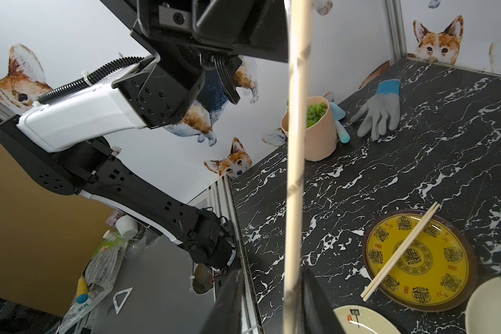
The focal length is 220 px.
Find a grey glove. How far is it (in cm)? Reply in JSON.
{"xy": [380, 109], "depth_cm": 59.0}
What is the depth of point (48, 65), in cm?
51.5
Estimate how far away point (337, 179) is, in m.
0.543
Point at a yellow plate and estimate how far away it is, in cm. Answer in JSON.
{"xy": [430, 280], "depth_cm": 32.8}
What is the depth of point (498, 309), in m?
0.275
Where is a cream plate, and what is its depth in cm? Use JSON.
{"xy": [371, 332], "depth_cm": 32.1}
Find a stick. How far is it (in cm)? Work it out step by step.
Position in the image: (373, 285)
Endpoints: (362, 299), (438, 203)
Apparent span = sqrt((438 - 362)^2 + (299 - 203)^2) = 122 px
Physical span: about 19.4 cm
Distance from the camera = focal length * physical span / apparent span = 220 * 19.4 / 122 = 35.0 cm
